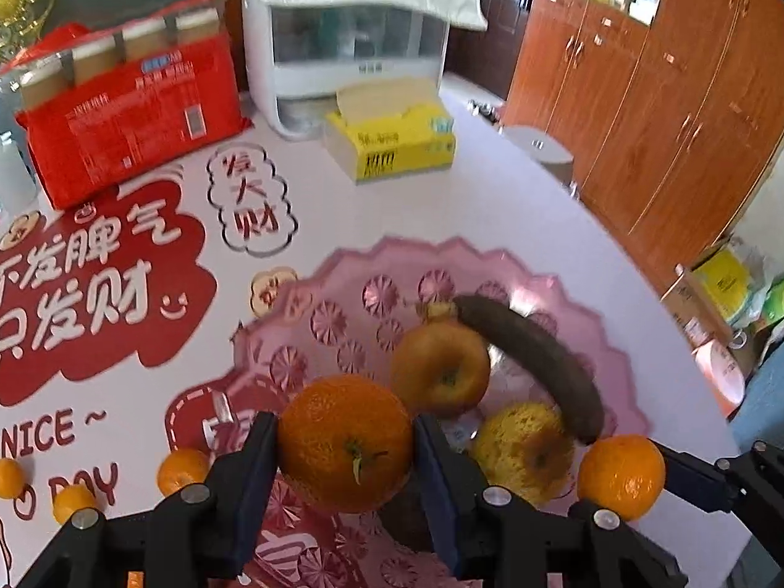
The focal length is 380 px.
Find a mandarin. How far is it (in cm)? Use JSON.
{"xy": [343, 433], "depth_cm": 9.9}
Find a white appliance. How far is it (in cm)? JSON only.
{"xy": [343, 4], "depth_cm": 28.7}
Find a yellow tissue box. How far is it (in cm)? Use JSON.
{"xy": [392, 127], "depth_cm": 37.8}
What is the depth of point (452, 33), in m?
2.278
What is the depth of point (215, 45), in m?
0.348
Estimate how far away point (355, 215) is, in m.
0.372
